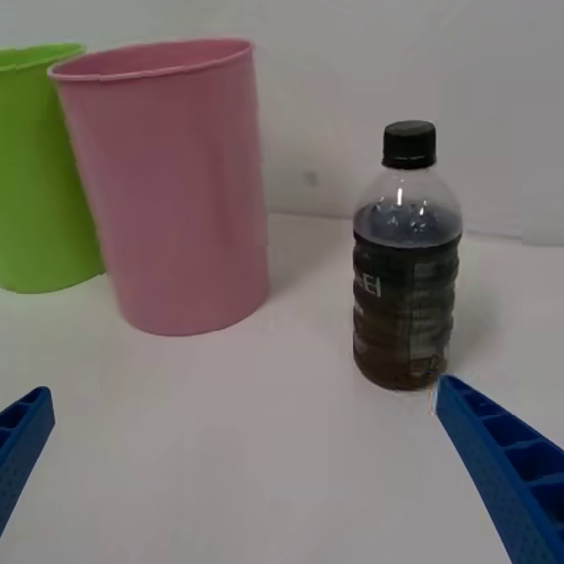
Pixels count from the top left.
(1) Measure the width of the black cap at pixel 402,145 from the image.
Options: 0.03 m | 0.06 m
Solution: 0.03 m
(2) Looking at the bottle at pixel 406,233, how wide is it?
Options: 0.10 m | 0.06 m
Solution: 0.06 m
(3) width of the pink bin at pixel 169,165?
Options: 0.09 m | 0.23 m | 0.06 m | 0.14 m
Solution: 0.14 m
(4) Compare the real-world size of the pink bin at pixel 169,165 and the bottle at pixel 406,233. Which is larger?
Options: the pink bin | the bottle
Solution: the pink bin
